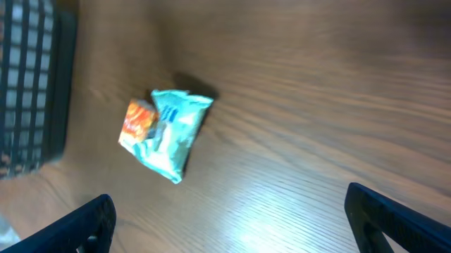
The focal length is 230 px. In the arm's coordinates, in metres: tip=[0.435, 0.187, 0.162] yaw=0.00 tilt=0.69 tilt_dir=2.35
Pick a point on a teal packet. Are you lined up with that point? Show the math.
Teal packet: pixel (162, 151)
Going straight down, the gripper lands at: (304, 165)
Offset right in the image ≈ -0.162 m
Offset up in the image ≈ 0.010 m
Image right, in the arm's axes = (cos(yaw), sin(yaw)) = (cos(0.00), sin(0.00)) = (1.000, 0.000)
Image up, in the arm's axes = (-sin(yaw), cos(yaw)) = (0.000, 1.000)
Move = offset right × image right + offset up × image up = -0.162 × (1.000, 0.000) + 0.010 × (0.000, 1.000) = (-0.162, 0.010) m
Target = tip + move = (0.435, 0.187) + (-0.162, 0.010) = (0.273, 0.197) m
Distance to move = √((-0.162)² + 0.010²) = 0.162 m
Lined up (within 0.02 m)? 0.162 ≥ 0.02, so no
